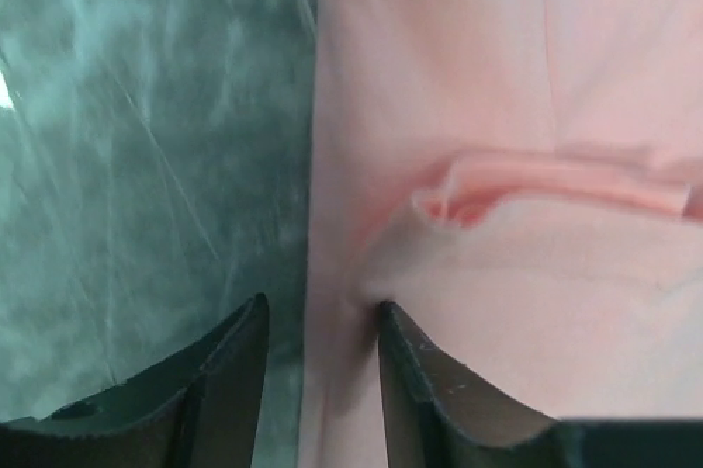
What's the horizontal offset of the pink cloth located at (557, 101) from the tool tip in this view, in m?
About 0.068 metres right, I think.
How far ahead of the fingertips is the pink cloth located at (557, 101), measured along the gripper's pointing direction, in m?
I'd say 0.056 metres.
